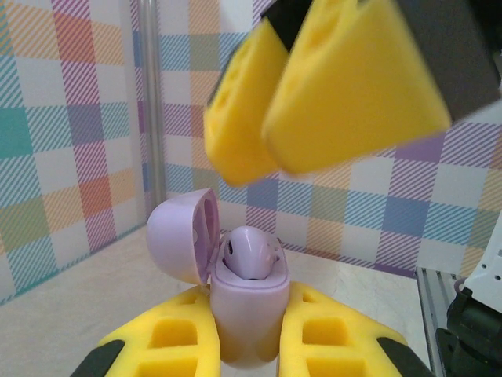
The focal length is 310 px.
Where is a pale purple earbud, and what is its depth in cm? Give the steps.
Pixel: (249, 251)
Edges: (249, 226), (249, 279)
Size in pixels = 279 - 226 = 53 px
Physical size: about 1.3 cm
Distance = focal length * physical size / size in pixels = 310 * 1.3 / 53 = 7.6 cm
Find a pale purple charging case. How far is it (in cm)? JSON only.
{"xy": [248, 308], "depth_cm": 6.9}
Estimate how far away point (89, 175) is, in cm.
73.1
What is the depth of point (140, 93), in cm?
84.6
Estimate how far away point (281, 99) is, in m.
0.07
